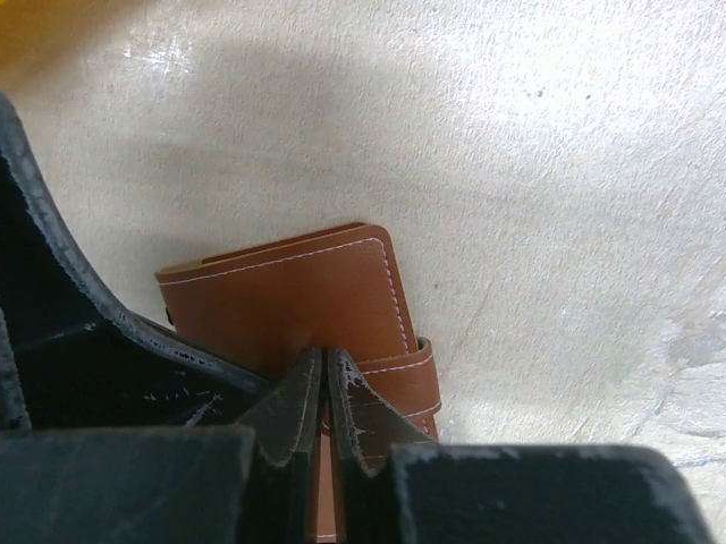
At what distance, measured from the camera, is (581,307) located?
0.159m

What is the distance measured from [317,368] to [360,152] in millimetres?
67

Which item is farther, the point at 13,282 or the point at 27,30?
the point at 27,30

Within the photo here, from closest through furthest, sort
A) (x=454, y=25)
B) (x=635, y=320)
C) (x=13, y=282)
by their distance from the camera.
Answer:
(x=13, y=282)
(x=454, y=25)
(x=635, y=320)

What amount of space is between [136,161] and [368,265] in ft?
0.272

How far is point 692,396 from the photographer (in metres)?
0.165

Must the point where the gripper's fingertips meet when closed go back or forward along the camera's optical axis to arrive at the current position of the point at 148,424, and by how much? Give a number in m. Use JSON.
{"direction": "back", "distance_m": 0.039}

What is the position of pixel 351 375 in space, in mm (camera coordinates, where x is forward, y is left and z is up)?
(116, 3, -25)

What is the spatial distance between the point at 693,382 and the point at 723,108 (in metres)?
0.084

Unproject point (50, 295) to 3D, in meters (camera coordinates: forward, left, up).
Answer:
(0.074, 0.049, -0.004)

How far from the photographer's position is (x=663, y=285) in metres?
0.155

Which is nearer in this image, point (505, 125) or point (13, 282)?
point (13, 282)

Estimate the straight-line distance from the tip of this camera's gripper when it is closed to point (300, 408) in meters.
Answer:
0.055

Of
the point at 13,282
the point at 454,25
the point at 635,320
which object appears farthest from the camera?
the point at 635,320

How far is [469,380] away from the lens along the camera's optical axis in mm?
169

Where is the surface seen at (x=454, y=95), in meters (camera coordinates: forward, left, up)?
(0.143, -0.026, 0.050)

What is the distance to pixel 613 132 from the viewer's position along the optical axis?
0.468ft

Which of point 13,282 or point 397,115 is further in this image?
point 397,115

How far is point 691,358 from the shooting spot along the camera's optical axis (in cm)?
16.1

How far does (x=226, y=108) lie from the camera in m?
0.148

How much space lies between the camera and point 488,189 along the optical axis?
150 mm

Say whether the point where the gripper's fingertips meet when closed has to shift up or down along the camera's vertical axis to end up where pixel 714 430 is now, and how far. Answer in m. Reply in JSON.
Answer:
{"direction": "down", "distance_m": 0.024}

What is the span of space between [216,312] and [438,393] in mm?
73

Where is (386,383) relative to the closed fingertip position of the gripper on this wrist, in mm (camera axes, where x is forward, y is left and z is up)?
(1, -18, -5)

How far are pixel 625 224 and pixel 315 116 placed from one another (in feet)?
0.319

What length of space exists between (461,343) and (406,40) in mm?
95

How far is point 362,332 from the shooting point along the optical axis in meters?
0.147
